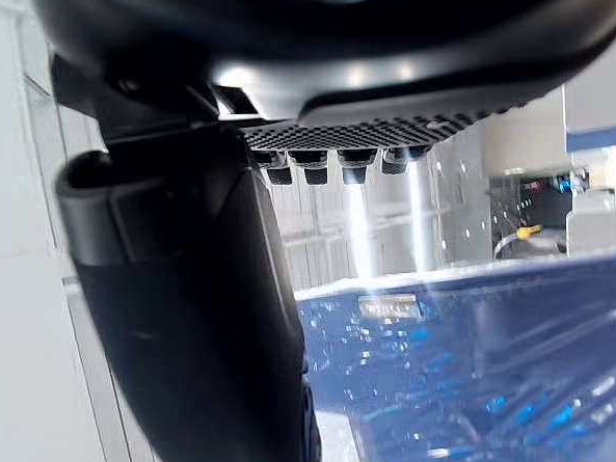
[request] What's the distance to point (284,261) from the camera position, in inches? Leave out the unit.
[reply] 3.2
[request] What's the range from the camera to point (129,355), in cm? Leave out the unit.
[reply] 5.3
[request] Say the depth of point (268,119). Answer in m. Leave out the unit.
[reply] 0.060
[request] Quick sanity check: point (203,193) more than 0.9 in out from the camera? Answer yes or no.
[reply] Yes.
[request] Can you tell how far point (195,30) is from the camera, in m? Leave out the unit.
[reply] 0.041
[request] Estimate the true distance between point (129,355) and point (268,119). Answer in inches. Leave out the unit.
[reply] 1.9
